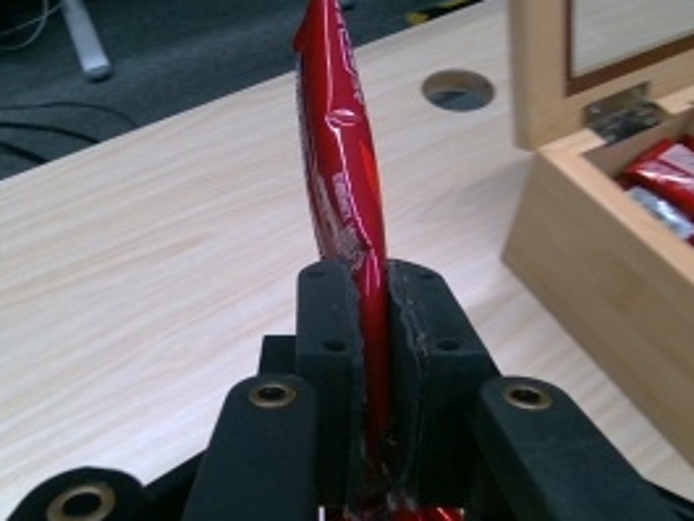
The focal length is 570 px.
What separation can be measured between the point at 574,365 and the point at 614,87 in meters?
0.123

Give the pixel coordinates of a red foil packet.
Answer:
(339,163)

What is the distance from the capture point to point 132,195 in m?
0.337

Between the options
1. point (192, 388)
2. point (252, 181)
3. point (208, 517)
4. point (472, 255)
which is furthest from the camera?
point (252, 181)

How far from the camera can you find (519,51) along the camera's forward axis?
23.2 cm

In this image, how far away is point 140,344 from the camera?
0.270 meters

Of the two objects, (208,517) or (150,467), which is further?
(150,467)

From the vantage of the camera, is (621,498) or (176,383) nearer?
(621,498)

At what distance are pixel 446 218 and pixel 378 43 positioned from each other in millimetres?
187

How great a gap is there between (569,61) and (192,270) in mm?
202

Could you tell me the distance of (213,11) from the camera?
1.753 m

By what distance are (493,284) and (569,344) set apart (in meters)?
0.046

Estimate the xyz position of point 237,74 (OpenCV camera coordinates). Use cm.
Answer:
(-29.8, -50.0, 153.4)

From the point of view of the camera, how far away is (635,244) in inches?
8.53

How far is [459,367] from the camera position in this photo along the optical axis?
0.073 metres

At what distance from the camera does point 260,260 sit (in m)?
0.303

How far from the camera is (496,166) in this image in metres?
0.348

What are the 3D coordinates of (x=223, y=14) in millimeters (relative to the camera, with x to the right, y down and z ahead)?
(-379, -752, 1743)
